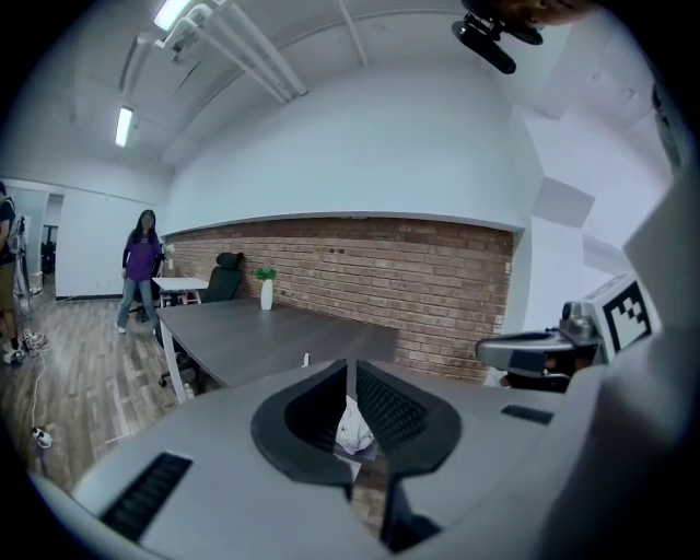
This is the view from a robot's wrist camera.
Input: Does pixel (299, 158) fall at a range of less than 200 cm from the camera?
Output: yes
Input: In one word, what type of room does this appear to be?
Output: Office
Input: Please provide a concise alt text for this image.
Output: A wide-angle view from a gripper shows a room with a long dark table, a brick wall and a person in a purple top.
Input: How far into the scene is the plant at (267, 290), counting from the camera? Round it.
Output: 101 cm
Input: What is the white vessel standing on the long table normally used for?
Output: It is normally used for holding flowers or other plant stems.
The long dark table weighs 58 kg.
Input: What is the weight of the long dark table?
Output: The long dark table weighs 58 kg.
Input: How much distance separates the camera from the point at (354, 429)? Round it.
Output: 23 cm
